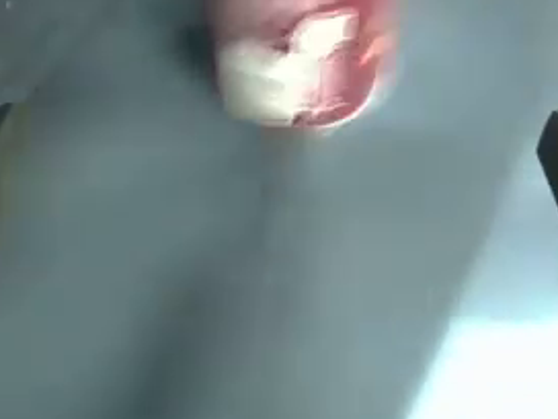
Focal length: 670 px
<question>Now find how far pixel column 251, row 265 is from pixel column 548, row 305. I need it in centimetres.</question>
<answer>9.1 centimetres.</answer>
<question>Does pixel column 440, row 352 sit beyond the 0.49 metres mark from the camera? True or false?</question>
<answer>False.</answer>
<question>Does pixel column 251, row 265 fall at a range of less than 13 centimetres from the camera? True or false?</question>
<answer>False.</answer>
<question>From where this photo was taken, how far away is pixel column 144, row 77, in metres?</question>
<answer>0.248 metres.</answer>
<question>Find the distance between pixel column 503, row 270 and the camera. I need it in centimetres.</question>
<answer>21.8 centimetres.</answer>
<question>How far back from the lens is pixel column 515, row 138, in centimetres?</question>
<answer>23.9 centimetres.</answer>
